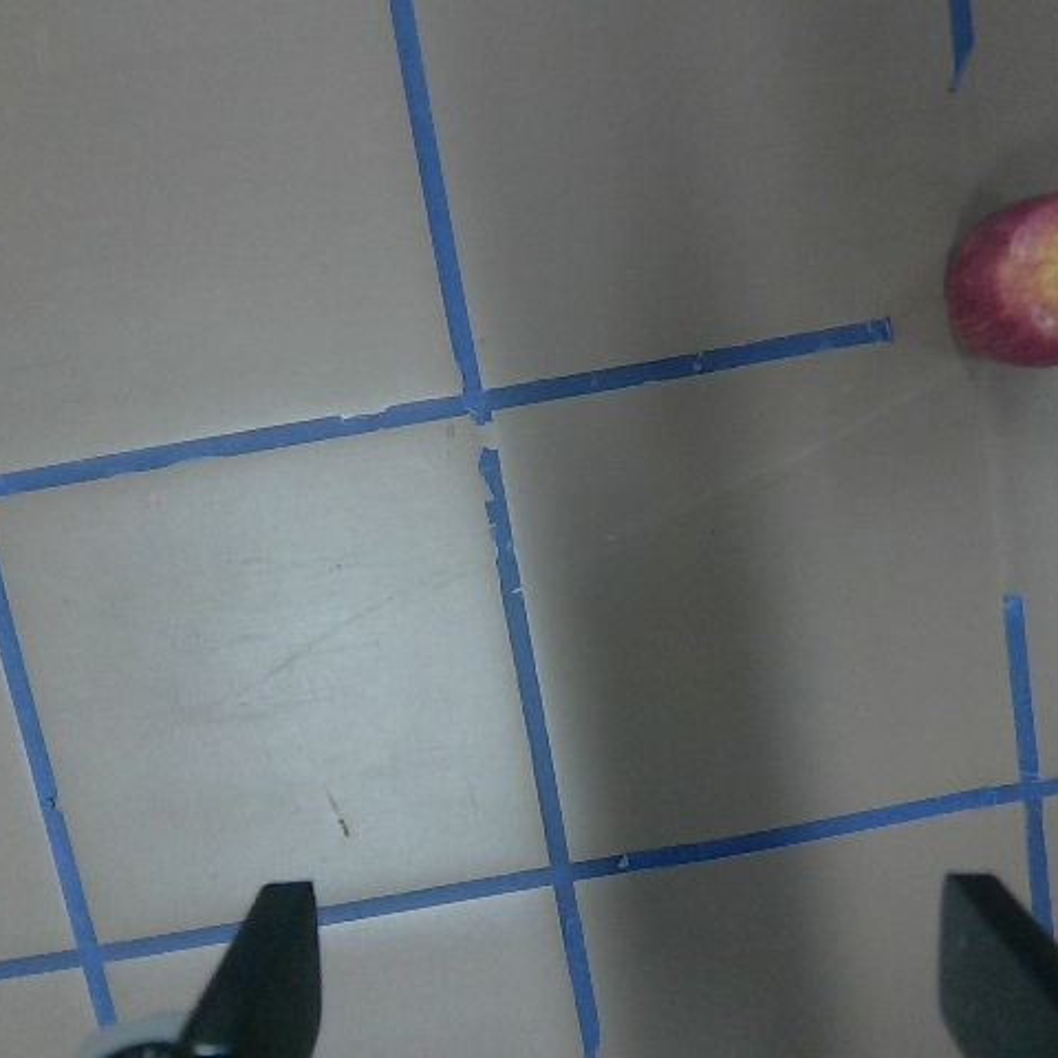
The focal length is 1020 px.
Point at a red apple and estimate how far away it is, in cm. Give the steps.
Pixel: (1050, 285)
Edges: (1051, 195), (1051, 364)
Span in the image = 364 - 195 = 169 px
Physical span ≈ 6.8 cm
Distance = focal length * physical span / span in the image = 1020 * 6.8 / 169 = 41.0 cm
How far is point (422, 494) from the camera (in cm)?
48.0
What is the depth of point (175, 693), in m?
0.492
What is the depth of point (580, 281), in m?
0.465
